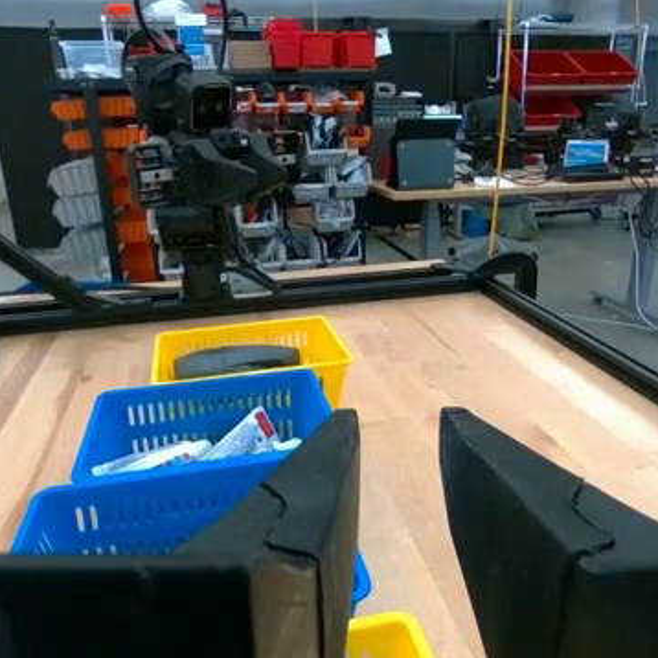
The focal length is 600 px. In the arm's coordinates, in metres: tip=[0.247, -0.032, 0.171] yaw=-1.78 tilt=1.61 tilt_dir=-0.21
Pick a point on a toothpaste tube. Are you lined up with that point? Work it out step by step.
Toothpaste tube: pixel (252, 436)
Where the gripper would land, going straight down: below the picture
Gap right in the picture ≈ -0.079 m
Gap up in the picture ≈ 0.274 m
Picture right, in the arm's axes = (cos(yaw), sin(yaw)) = (cos(-1.78), sin(-1.78)) = (-0.208, -0.978)
Picture up, in the arm's axes = (-sin(yaw), cos(yaw)) = (0.978, -0.208)
Move = gap right * picture right + gap up * picture up = -0.079 * (-0.208, -0.978) + 0.274 * (0.978, -0.208) = (0.284, 0.020) m
Goal = tip + move = (0.247, -0.032) + (0.284, 0.020) = (0.531, -0.012) m
Length of the move = sqrt(0.284^2 + 0.020^2) = 0.285 m
Lined up (within 0.02 m)? 0.285 >= 0.02, so no
